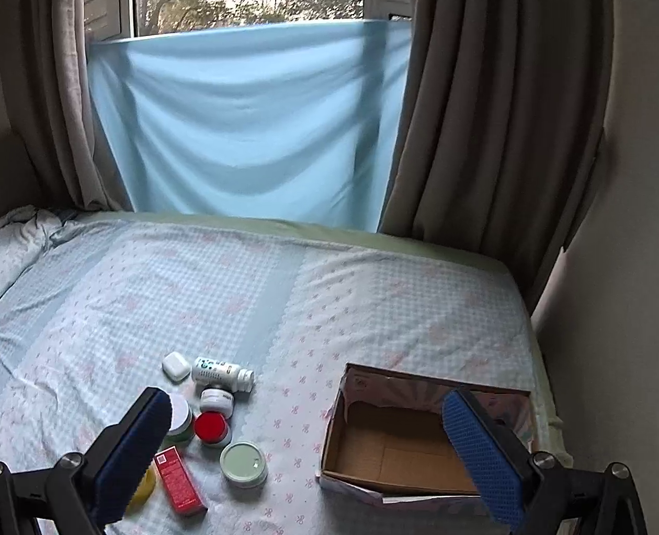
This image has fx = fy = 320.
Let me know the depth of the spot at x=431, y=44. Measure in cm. 60.4 cm
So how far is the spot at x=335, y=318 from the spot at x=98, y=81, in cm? 130.8 cm
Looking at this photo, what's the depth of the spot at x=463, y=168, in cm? 79.5 cm
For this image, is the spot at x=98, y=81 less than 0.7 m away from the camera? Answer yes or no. no
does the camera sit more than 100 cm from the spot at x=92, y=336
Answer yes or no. no
